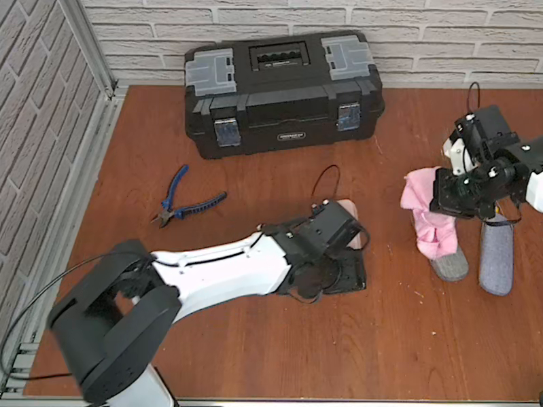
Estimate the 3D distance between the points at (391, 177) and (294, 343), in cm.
40.2
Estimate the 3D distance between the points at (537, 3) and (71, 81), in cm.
105.2
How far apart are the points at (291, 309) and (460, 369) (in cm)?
30.3
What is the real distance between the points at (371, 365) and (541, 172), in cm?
45.7
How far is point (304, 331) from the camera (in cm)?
85.8
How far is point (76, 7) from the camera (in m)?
1.06
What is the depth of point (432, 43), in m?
1.18
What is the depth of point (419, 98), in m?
1.21
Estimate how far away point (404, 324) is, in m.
0.87
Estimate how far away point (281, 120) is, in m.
1.00
